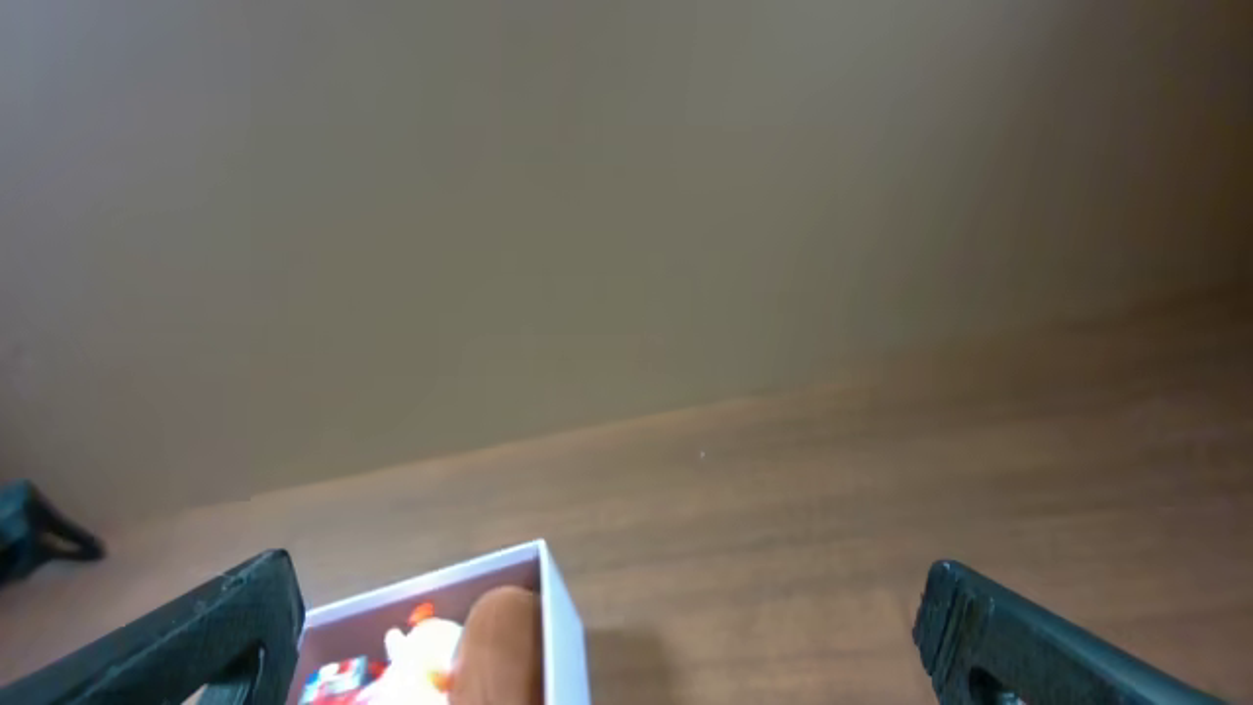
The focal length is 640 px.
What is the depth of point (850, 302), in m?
0.641
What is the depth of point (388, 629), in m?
0.448
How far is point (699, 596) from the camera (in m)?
0.473
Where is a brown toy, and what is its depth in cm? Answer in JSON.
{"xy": [498, 672], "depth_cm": 36.6}
